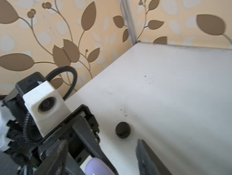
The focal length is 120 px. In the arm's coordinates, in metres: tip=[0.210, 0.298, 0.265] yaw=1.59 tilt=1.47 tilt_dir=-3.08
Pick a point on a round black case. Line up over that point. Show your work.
Round black case: pixel (123, 129)
Where the gripper would land: (118, 172)
Error right in the image ≈ -0.024 m (as if seen from straight overhead; perspective puts the point's pixel right of the landing spot)
Error up in the image ≈ 0.176 m
Image right, in the arm's axes = (cos(yaw), sin(yaw)) = (cos(1.59), sin(1.59)) = (-0.019, 1.000)
Image up, in the arm's axes = (-sin(yaw), cos(yaw)) = (-1.000, -0.019)
Move = error right × image right + error up × image up = -0.024 × (-0.019, 1.000) + 0.176 × (-1.000, -0.019) = (-0.176, -0.027) m
Target = tip + move = (0.210, 0.298) + (-0.176, -0.027) = (0.034, 0.271) m
Distance to move = √((-0.176)² + (-0.027)²) = 0.178 m
Lined up already (within 0.02 m)? 0.178 ≥ 0.02, so no
